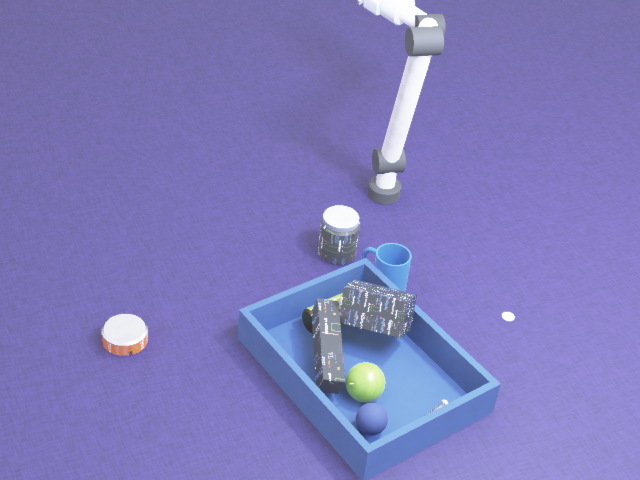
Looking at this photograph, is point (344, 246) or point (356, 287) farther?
point (344, 246)

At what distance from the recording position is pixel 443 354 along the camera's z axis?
204.6cm

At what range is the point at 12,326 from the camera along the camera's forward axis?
6.777 ft

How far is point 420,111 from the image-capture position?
2771 millimetres

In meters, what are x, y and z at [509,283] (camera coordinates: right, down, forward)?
(0.396, 0.091, 2.280)

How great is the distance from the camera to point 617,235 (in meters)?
2.44

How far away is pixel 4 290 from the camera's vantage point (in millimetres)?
2140

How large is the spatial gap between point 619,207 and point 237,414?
108.9 centimetres

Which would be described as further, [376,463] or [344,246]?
[344,246]

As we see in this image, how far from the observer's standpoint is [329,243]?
2244 millimetres

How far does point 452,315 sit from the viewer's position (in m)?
2.19

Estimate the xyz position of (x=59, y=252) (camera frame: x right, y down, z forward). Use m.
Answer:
(-0.535, 0.026, 2.240)

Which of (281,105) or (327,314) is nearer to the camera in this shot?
(327,314)

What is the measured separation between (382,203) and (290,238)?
24.6cm

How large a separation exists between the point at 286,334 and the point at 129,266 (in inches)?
14.50

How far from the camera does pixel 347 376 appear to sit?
1.97 meters

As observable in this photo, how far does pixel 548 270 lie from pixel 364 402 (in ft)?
1.92
